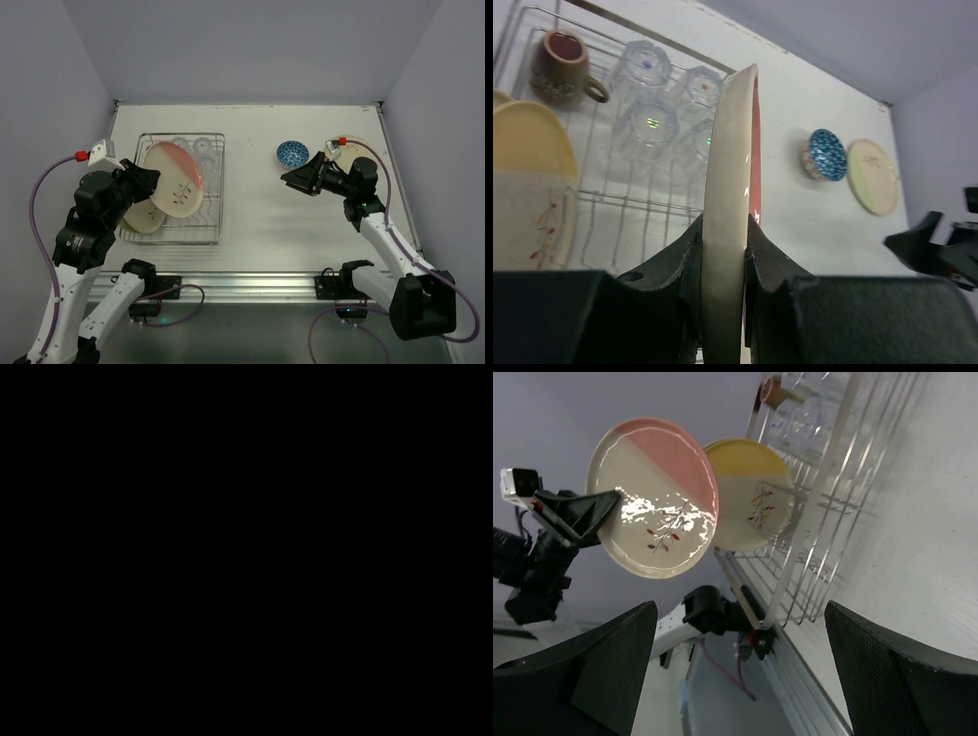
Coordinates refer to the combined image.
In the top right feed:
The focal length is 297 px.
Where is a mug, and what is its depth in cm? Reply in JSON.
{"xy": [563, 66], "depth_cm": 32.1}
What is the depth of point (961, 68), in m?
0.824
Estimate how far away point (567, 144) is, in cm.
32.8
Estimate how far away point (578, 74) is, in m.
0.340
